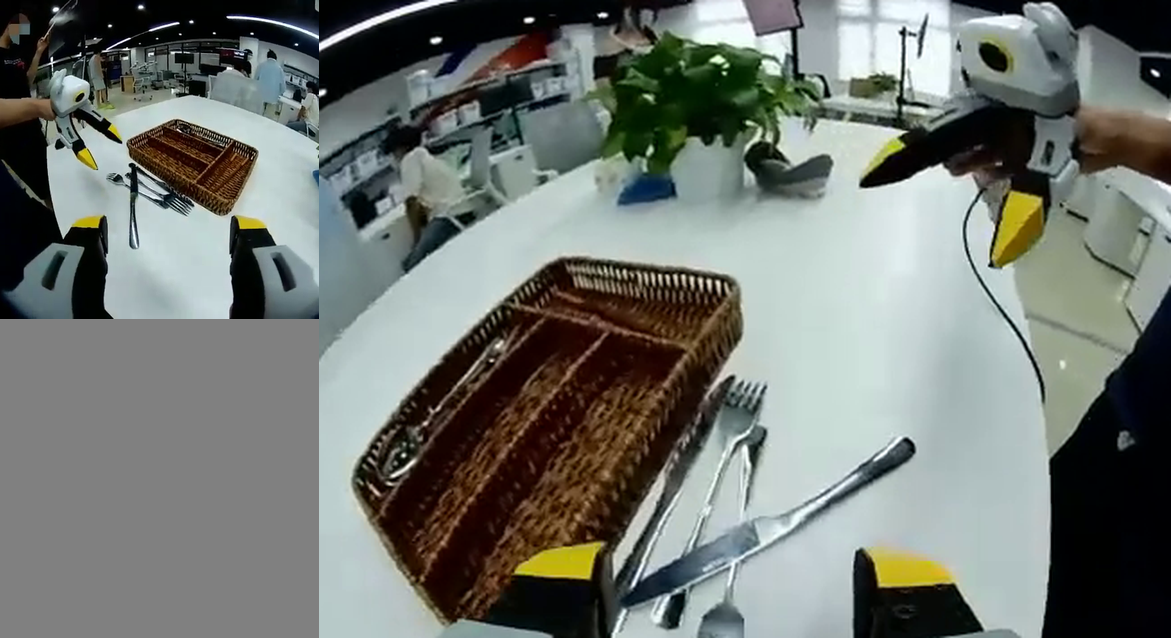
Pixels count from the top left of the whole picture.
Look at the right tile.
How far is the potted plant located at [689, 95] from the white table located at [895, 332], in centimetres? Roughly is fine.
44
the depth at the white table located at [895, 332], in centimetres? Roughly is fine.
35
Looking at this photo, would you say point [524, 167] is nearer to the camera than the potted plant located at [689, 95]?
No
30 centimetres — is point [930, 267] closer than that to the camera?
No
